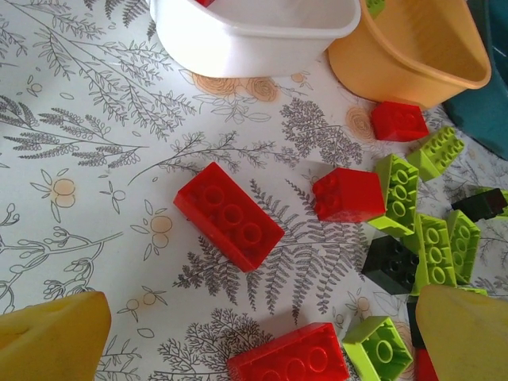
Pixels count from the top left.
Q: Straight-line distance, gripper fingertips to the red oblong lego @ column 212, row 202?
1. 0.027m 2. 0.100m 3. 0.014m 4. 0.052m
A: 2. 0.100m
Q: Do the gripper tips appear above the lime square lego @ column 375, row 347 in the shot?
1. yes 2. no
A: 1. yes
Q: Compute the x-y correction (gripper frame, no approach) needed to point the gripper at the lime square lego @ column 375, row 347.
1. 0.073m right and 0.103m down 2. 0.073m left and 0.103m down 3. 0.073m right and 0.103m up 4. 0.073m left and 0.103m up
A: 1. 0.073m right and 0.103m down
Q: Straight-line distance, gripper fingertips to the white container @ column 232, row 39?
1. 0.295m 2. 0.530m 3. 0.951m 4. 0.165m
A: 4. 0.165m
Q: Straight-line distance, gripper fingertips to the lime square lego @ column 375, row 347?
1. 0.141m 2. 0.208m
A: 1. 0.141m
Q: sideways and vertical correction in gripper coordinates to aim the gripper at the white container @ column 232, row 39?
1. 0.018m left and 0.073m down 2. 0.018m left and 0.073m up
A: 2. 0.018m left and 0.073m up
